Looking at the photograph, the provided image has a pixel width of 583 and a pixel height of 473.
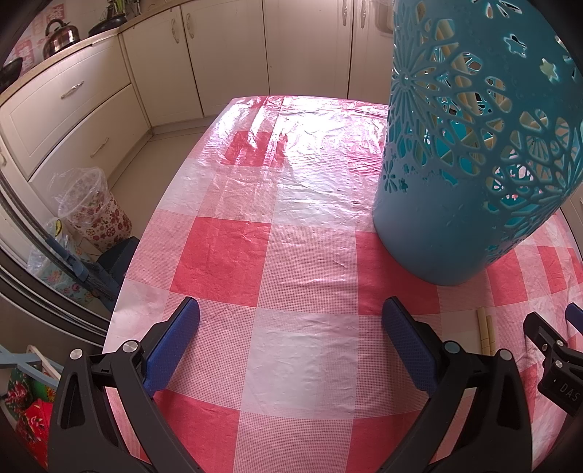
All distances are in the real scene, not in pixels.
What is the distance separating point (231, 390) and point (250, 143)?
194 mm

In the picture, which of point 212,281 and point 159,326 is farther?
point 212,281

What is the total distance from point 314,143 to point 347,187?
62 mm

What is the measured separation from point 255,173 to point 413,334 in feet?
0.50

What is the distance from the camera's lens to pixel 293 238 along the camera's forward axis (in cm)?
13.7

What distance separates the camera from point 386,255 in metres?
0.13

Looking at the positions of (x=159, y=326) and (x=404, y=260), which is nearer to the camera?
(x=159, y=326)

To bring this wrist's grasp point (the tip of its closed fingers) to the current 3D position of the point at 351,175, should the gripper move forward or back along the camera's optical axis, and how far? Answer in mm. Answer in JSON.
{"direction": "forward", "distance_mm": 39}

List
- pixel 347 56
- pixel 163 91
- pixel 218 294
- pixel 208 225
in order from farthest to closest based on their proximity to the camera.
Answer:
pixel 163 91 > pixel 347 56 > pixel 208 225 > pixel 218 294

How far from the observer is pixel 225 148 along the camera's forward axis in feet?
0.62

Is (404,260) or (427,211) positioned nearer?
(427,211)

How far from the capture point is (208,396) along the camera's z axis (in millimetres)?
84

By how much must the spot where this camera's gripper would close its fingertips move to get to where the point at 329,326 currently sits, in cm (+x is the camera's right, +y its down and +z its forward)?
(2.1, 1.1, -2.4)

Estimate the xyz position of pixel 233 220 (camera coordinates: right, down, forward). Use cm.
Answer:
(-3.7, -1.1, 14.4)

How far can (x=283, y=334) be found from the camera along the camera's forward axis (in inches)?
4.10

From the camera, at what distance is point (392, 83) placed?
8.0 centimetres

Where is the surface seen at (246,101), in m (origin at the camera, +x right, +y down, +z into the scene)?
(-0.056, -0.175, 0.248)

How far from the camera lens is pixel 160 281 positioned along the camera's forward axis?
11.7cm

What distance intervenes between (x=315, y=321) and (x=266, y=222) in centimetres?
6.9

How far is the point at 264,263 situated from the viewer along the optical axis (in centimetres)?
12.7

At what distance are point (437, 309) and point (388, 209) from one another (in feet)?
0.22

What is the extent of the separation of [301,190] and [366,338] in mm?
108

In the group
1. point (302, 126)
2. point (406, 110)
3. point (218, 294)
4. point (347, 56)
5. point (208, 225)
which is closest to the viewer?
point (406, 110)

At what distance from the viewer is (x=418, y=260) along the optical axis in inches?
4.33

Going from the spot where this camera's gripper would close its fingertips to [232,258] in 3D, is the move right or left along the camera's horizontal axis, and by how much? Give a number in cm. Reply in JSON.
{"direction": "left", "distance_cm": 3.3}

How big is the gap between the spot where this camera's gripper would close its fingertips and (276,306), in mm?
19

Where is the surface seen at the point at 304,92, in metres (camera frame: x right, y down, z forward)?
(0.069, -0.666, 0.881)
